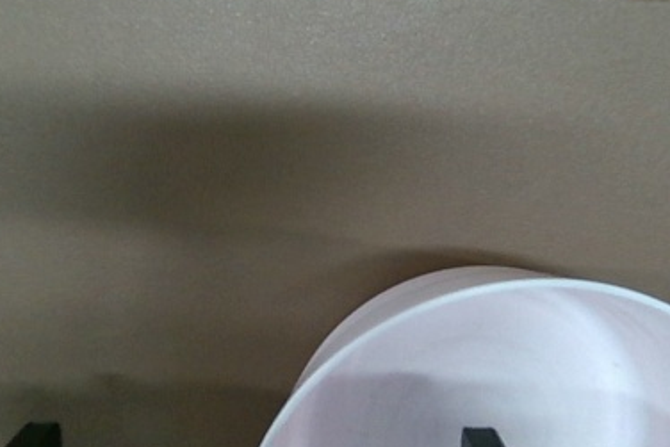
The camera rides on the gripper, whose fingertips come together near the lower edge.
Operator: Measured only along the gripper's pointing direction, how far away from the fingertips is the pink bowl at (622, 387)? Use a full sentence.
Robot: The along-axis distance from the fingertips to the pink bowl works out to 19 millimeters.
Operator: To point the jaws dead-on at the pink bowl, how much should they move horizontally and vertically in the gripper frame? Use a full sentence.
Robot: Aiming the tool tip at the pink bowl without moving forward requires 94 millimeters right and 6 millimeters up.
